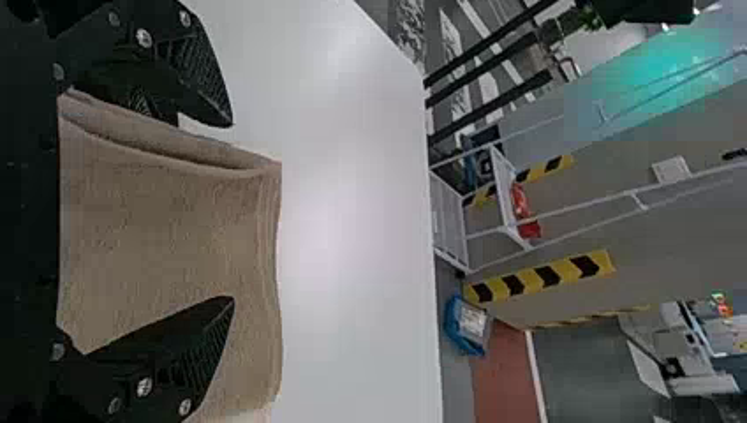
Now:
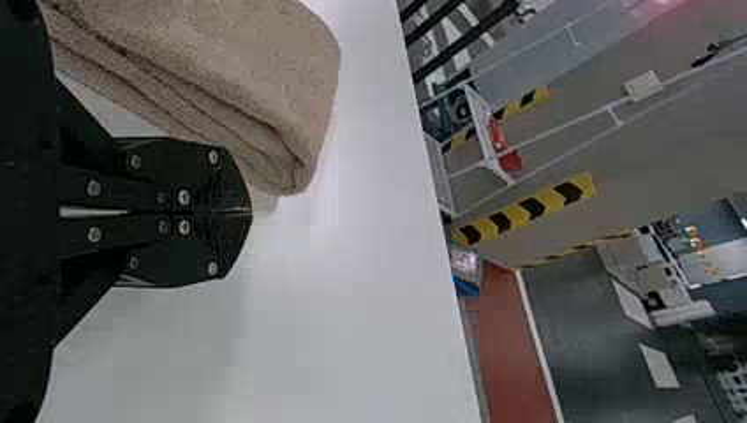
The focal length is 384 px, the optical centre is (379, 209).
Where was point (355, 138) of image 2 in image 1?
[366, 301]
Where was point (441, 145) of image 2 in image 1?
[462, 198]
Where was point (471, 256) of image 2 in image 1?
[480, 317]
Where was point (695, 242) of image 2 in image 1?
[722, 309]
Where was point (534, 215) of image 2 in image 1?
[548, 284]
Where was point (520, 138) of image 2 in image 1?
[541, 207]
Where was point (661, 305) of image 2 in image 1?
[680, 373]
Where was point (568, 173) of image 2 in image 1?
[586, 247]
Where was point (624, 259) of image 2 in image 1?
[642, 321]
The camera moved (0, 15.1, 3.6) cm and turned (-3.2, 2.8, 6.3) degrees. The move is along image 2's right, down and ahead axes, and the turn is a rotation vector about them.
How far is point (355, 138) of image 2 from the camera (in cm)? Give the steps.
In image 1: (366, 301)
Lens distortion: small
Corrected for the turn = (366, 301) rotated by (3.2, -2.8, -6.3) degrees = (356, 281)
Shift in y = 281 - 138 = 143 px
Pixels from centre = 281 - 209 = 72 px
Depth = (focal length * move down - pixels from centre * move ahead) / shift = (384 * 15.1 - 72 * 3.6) / 143 = (5798.4 - 259.2) / 143 = 5539.2 / 143 = 38.7 cm
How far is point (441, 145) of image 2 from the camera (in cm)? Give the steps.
In image 1: (462, 198)
Lens distortion: small
Corrected for the turn = (462, 198) rotated by (3.2, -2.8, -6.3) degrees = (440, 169)
Shift in y = 169 - 145 = 24 px
Pixels from centre = 169 - 209 = -40 px
Depth = (focal length * move down - pixels from centre * move ahead) / shift = (384 * 15.1 - (-40) * 3.6) / 24 = (5798.4 - (-144)) / 24 = 5942.4 / 24 = 247.6 cm
